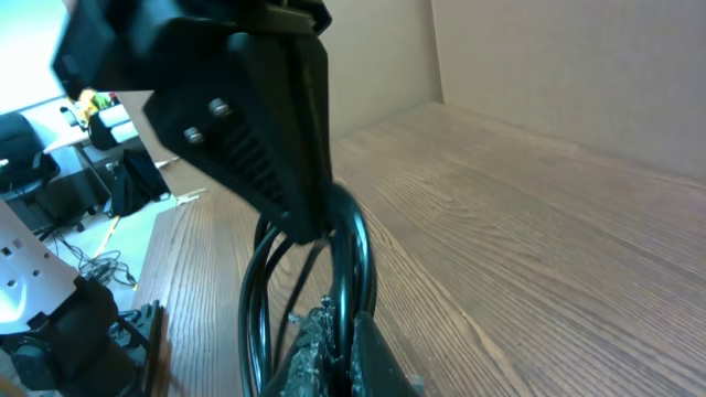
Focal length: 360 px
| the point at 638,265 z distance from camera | 38.8 cm |
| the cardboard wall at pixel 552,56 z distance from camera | 60.9 cm |
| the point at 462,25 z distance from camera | 79.6 cm |
